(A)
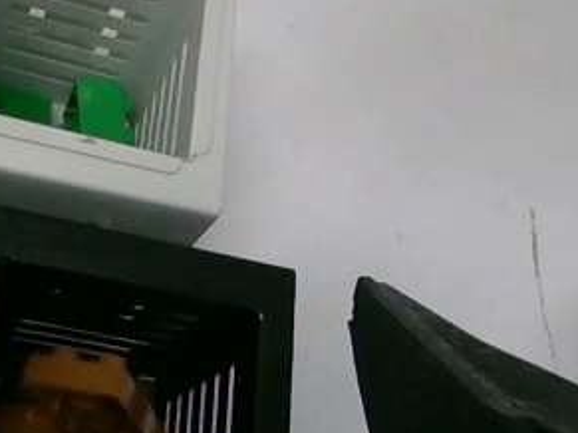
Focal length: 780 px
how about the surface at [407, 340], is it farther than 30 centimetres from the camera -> Nope.
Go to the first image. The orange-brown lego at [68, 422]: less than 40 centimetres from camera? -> Yep.
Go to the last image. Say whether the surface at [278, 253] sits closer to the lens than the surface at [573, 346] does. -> Yep.
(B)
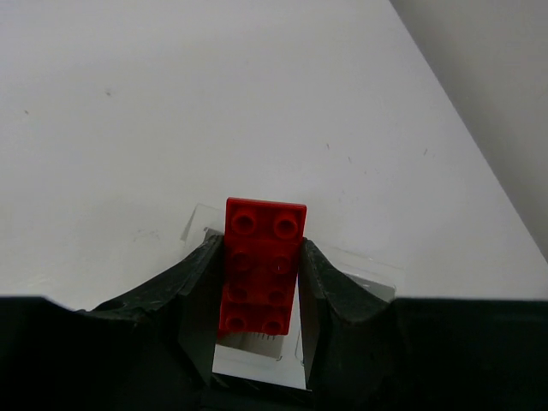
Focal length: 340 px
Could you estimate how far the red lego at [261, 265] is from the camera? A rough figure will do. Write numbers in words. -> Fourteen centimetres.
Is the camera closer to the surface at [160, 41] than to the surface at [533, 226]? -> Yep.
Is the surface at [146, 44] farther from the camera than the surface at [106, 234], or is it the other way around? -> The surface at [146, 44].
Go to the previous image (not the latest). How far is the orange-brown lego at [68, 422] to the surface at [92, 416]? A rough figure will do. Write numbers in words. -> One centimetre.
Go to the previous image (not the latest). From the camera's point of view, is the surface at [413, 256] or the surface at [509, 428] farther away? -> The surface at [413, 256].
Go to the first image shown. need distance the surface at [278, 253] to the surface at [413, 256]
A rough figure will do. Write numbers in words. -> Eight centimetres.
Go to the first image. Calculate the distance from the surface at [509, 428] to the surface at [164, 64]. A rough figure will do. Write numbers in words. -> Twenty-three centimetres.
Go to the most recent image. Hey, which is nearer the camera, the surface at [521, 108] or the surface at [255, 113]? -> The surface at [255, 113].
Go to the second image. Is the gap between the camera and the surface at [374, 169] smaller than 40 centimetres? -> Nope.
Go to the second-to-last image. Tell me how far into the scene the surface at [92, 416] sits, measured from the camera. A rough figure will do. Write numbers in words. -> Twenty-five centimetres.
